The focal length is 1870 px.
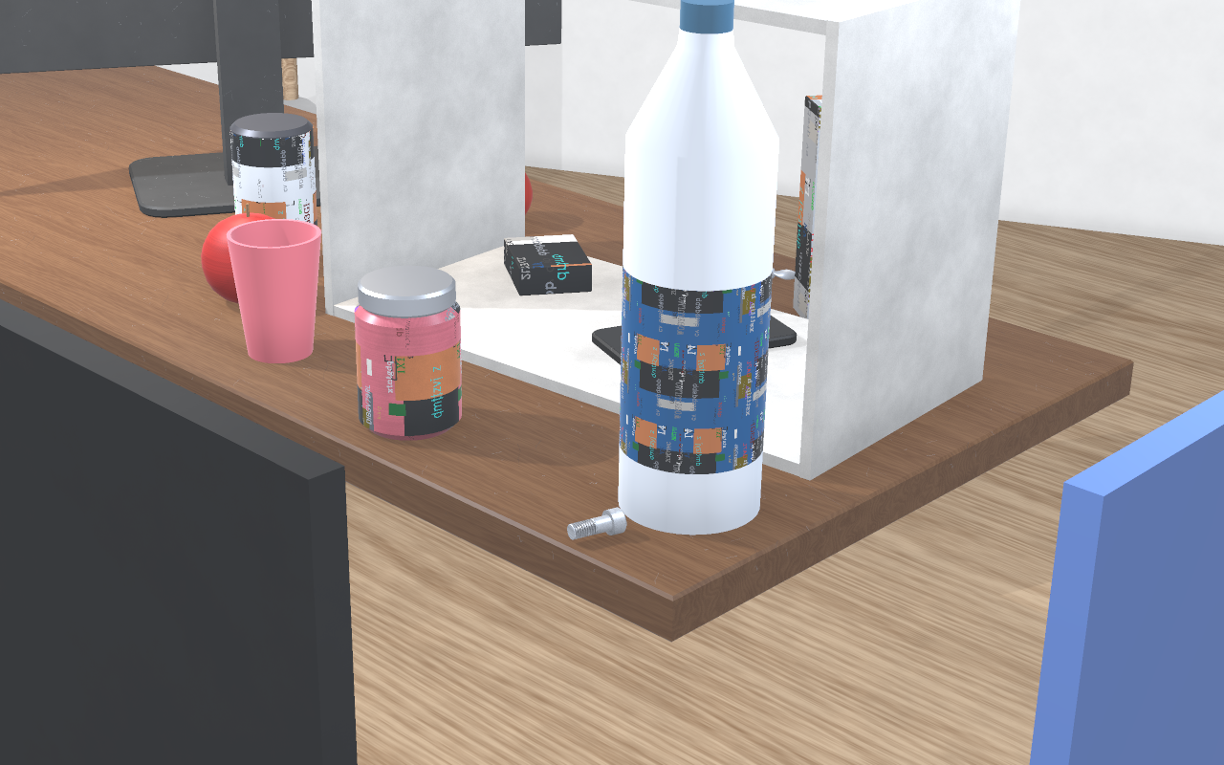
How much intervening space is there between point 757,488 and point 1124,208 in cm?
282.3

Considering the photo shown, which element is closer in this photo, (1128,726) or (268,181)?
(1128,726)

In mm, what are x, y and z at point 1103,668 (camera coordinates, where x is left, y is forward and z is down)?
(-228, 872, 133)

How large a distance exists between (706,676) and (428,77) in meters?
0.978

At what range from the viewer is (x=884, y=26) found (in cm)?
111.9

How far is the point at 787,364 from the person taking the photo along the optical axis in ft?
4.429

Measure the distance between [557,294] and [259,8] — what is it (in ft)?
1.406

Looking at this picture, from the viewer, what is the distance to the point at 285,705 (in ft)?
2.872

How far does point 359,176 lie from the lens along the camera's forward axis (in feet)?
4.699

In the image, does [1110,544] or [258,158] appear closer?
[1110,544]

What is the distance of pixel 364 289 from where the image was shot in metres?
1.210

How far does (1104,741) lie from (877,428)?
0.380 m

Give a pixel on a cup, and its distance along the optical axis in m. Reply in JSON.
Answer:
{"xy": [276, 286], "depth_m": 1.329}

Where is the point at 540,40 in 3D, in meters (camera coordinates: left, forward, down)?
(0.068, 1.796, -0.328)

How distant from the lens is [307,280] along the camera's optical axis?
1340 millimetres

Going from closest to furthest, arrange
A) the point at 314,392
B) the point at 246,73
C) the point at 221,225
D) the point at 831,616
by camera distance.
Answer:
the point at 314,392
the point at 221,225
the point at 246,73
the point at 831,616

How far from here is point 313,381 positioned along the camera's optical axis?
4.361 ft

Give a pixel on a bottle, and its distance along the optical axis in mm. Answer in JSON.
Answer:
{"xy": [696, 286], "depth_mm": 1060}

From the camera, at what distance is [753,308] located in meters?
1.079
